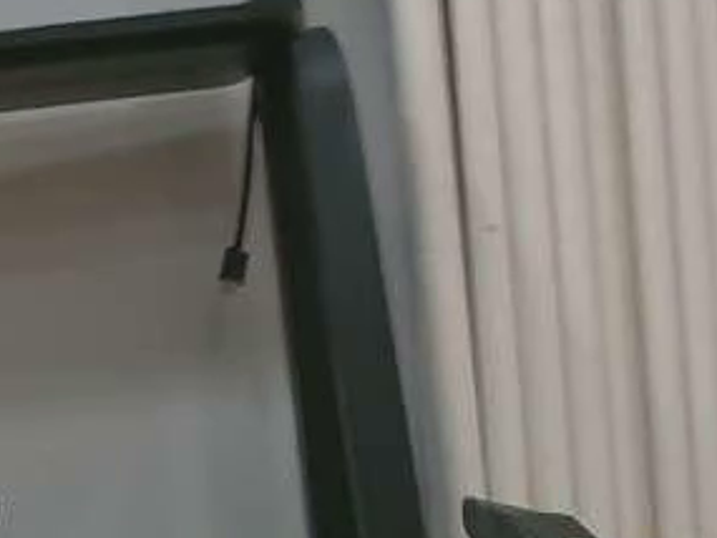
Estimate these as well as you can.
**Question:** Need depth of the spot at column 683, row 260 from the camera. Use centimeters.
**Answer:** 84.0

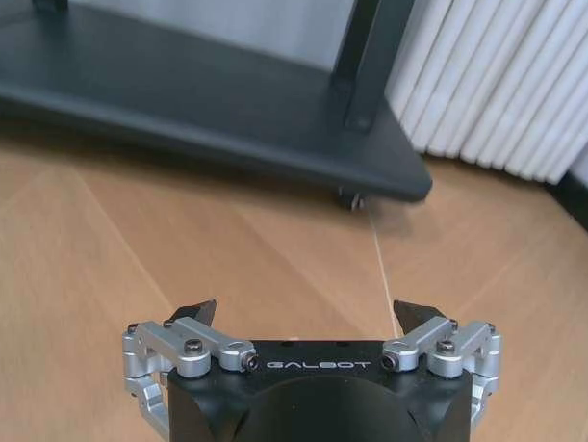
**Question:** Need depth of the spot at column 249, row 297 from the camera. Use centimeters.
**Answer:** 37.8

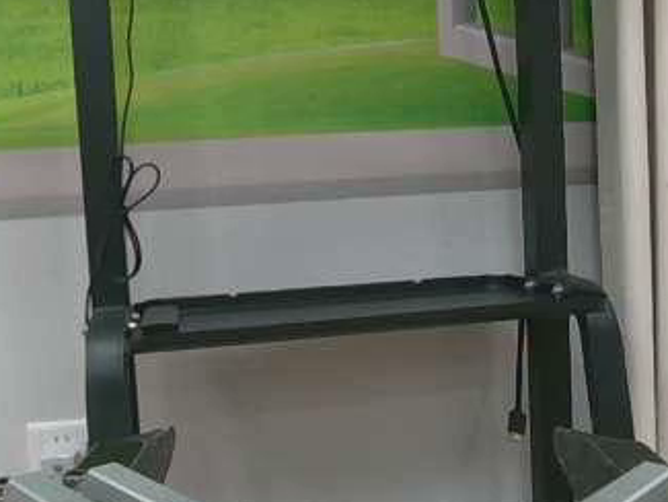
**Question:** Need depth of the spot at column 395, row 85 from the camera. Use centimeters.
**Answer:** 104.7

